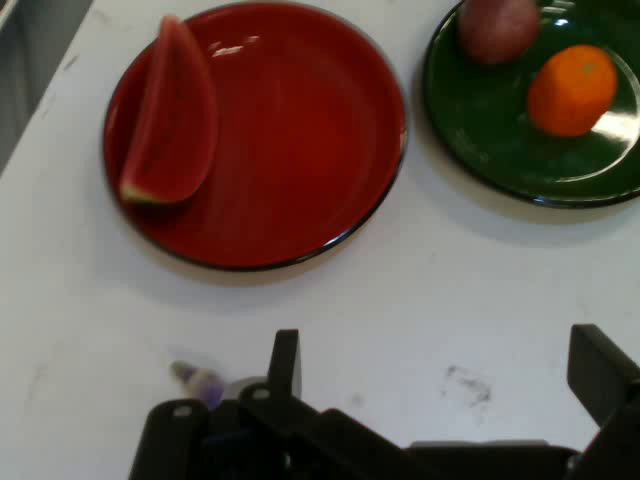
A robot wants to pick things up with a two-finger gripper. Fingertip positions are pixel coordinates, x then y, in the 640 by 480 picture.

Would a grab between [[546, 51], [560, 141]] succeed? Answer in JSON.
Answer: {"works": true}

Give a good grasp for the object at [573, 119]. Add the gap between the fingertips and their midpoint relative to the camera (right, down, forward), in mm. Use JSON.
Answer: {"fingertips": [[522, 75], [618, 117]], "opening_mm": 84, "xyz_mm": [204, -118, 501]}

